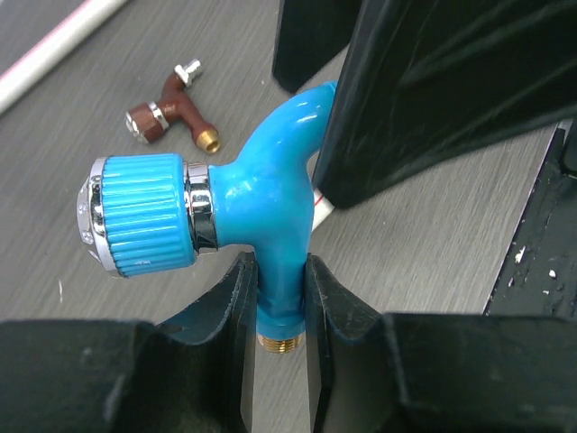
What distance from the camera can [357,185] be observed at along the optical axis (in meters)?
0.086

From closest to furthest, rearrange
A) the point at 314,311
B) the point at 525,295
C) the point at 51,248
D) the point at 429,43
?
the point at 429,43 < the point at 314,311 < the point at 525,295 < the point at 51,248

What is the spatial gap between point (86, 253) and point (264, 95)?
0.835 ft

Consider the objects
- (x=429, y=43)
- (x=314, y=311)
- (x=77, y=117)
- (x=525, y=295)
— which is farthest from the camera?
(x=77, y=117)

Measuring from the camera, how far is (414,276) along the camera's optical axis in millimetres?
317

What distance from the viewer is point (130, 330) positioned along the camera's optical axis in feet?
0.111

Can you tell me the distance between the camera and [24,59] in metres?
0.420

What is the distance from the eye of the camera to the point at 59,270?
0.369 m

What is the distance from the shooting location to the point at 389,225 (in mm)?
331

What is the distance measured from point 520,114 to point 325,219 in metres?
0.268

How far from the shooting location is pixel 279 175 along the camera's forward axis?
10.6cm

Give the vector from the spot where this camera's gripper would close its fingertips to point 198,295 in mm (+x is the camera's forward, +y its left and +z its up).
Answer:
(192, 84, -56)

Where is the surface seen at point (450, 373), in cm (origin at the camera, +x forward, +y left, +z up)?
(3.2, -1.5, -1.4)

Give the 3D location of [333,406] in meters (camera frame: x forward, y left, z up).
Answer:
(0.067, -0.008, -0.036)

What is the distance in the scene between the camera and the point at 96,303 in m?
0.354

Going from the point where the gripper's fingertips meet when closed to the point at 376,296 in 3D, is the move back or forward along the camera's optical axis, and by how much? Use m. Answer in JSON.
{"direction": "forward", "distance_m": 0.168}

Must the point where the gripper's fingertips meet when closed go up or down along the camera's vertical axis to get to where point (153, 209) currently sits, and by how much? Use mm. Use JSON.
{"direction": "up", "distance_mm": 21}

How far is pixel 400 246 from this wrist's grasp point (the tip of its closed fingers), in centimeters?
20.5

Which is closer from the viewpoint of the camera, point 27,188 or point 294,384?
point 294,384

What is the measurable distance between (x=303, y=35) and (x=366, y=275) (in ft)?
0.753

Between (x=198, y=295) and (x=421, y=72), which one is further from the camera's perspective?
(x=198, y=295)

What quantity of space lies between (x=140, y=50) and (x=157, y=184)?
409 millimetres

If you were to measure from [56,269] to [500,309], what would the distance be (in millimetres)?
433

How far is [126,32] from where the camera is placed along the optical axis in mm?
438

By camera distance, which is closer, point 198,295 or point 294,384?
point 294,384

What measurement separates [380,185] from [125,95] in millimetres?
415

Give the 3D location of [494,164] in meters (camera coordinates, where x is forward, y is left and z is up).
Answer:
(0.332, -0.194, 0.051)
